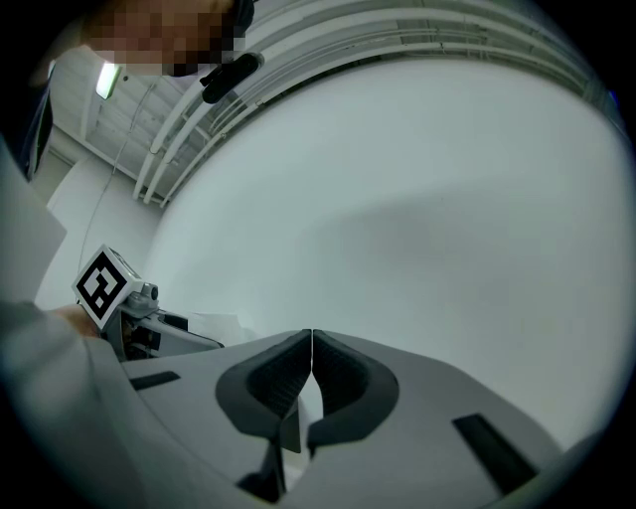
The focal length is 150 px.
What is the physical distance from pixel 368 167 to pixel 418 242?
14.4 centimetres

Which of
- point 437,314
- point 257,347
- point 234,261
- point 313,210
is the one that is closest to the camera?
point 257,347

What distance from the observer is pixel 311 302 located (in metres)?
0.18

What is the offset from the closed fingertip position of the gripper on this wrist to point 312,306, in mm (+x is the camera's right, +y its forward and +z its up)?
(0, 67, -10)

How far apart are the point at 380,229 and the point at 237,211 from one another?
32.8 cm

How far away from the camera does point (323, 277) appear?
18.1 centimetres

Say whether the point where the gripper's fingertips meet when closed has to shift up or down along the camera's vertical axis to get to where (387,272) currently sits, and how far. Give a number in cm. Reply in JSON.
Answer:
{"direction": "up", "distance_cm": 3.3}

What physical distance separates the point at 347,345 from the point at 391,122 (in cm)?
38.3

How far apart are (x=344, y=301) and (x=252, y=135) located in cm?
85.4

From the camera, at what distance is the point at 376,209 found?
182 millimetres

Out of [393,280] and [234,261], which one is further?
[234,261]

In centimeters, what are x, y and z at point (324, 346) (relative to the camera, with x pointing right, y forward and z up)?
(0.4, 8.4, -5.7)

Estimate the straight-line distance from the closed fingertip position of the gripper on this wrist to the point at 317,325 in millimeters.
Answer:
64

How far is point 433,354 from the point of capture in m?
0.10

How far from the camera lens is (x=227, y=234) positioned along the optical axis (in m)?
0.32

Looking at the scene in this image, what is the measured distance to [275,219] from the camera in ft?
0.84

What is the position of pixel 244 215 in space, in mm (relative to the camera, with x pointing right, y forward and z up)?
(-164, 310, 87)

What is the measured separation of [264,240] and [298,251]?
78 mm

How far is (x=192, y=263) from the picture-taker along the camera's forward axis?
0.36m

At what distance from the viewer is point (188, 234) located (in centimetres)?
47.0

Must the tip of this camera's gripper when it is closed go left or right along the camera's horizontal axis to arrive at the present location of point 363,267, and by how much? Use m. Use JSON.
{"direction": "right", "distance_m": 0.057}

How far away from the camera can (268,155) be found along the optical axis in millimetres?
387

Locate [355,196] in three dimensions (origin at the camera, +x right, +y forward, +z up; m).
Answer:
(0.052, 0.203, 0.082)

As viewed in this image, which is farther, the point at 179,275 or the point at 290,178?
the point at 179,275

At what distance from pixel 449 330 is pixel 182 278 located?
602 millimetres

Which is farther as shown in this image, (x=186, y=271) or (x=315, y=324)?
(x=186, y=271)

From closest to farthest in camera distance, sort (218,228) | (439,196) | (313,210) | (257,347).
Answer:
(257,347) < (439,196) < (313,210) < (218,228)
